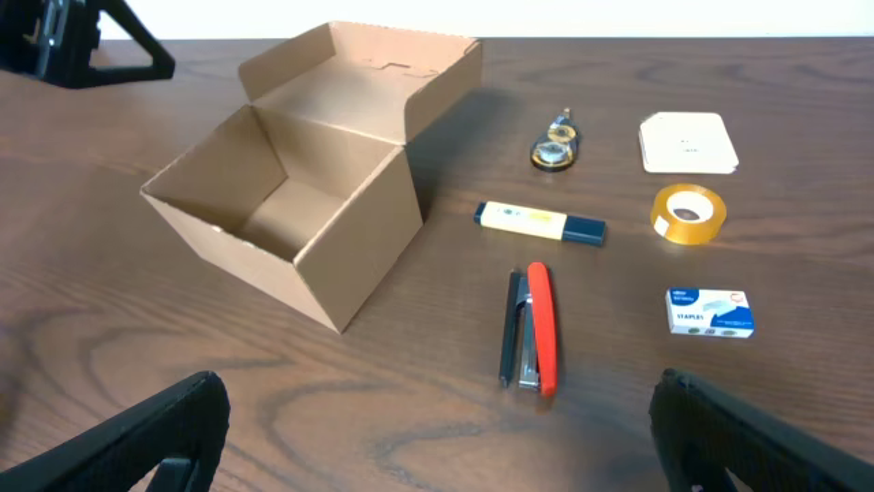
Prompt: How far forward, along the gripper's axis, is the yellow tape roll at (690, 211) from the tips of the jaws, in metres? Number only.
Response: 0.28

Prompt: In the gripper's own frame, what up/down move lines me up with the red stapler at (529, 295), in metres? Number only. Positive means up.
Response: -0.11

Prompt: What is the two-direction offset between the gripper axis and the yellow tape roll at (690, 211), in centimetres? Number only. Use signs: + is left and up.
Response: (-22, -6)

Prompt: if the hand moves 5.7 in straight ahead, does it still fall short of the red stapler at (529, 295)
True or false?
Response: true

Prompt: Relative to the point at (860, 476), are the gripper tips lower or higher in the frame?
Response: higher

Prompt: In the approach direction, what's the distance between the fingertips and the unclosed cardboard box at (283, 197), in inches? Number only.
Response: 16

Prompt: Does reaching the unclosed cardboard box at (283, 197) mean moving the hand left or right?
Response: left

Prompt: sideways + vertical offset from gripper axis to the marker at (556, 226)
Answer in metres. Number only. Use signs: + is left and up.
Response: (-0.11, -0.08)

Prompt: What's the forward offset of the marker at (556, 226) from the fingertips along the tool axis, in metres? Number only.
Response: 0.29

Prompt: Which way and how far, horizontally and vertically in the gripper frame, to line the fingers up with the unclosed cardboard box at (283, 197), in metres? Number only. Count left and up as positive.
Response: (0.17, -0.09)

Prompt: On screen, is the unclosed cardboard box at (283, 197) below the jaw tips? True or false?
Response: false

